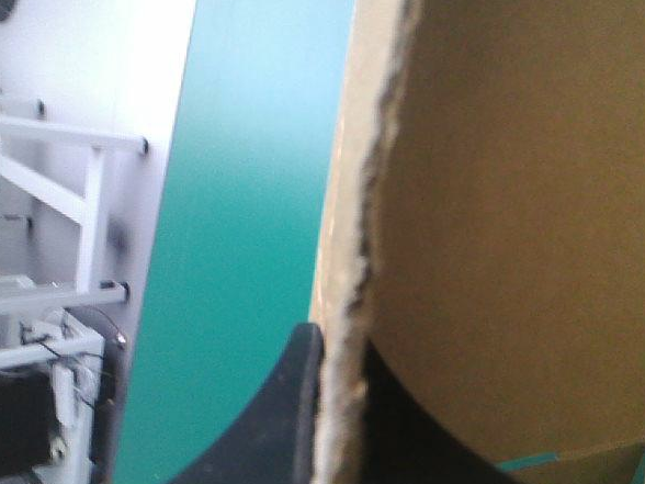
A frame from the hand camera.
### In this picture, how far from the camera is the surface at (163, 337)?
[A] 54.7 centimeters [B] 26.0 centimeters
[A] 54.7 centimeters

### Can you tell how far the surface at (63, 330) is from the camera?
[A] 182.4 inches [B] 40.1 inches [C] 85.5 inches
[C] 85.5 inches

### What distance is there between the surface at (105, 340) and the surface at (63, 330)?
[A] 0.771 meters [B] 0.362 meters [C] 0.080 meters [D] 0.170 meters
[D] 0.170 meters

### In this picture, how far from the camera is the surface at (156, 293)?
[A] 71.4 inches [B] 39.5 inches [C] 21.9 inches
[C] 21.9 inches

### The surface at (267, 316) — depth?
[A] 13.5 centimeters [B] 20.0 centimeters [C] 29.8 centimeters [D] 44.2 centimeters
[D] 44.2 centimeters

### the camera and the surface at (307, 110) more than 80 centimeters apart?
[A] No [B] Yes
[A] No

